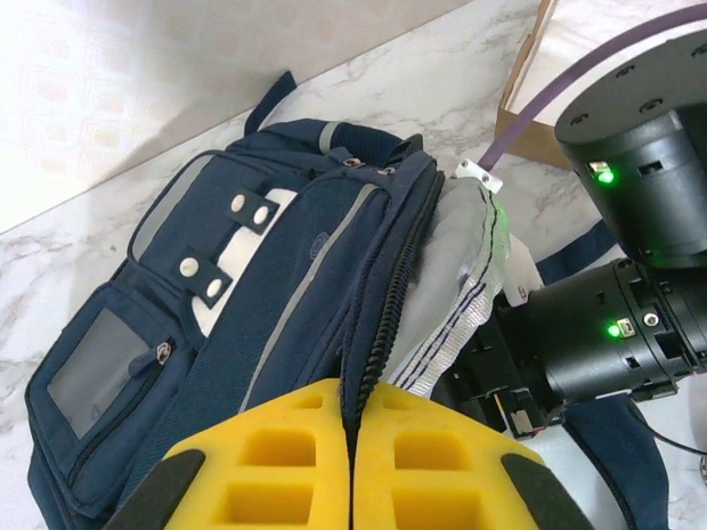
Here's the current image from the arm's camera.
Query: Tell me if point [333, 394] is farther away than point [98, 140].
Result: No.
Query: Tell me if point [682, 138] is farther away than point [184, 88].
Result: No.
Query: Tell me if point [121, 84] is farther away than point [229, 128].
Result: No.
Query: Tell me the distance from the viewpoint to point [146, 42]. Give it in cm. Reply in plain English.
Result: Approximately 39 centimeters.
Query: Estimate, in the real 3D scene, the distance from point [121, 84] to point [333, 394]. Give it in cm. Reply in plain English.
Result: Looks like 44 centimeters.
